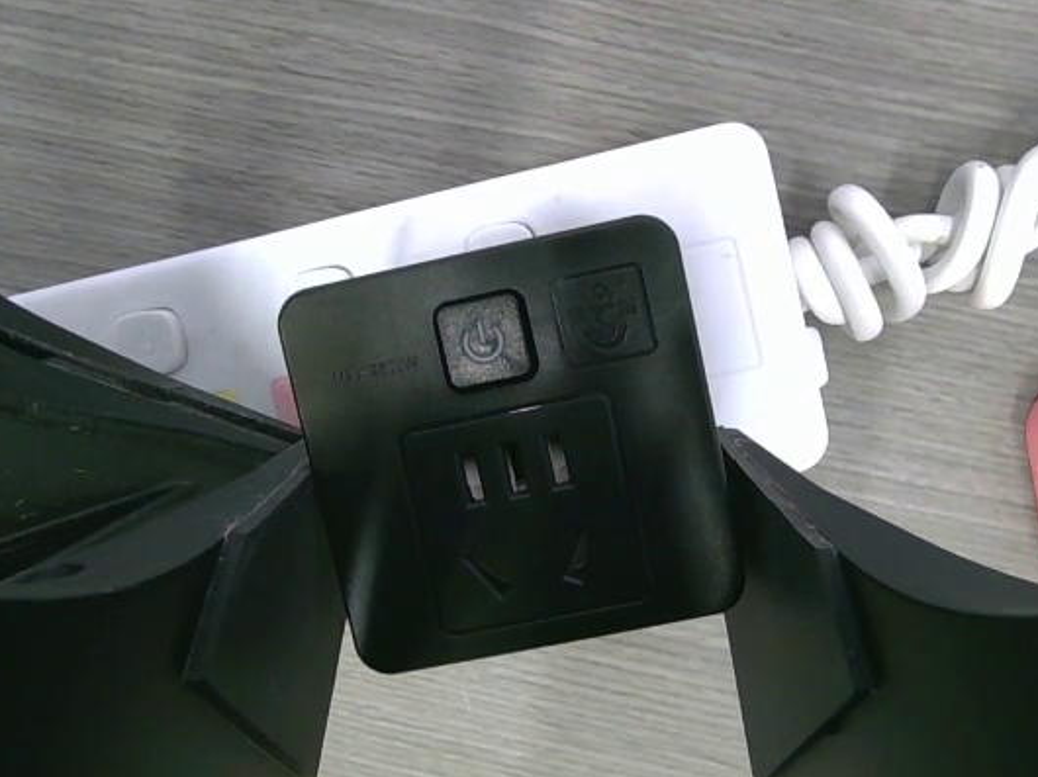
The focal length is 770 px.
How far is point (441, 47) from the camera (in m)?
0.197
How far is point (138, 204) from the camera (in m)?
0.204
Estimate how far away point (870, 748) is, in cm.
7.2
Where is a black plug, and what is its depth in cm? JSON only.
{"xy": [506, 419], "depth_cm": 10.8}
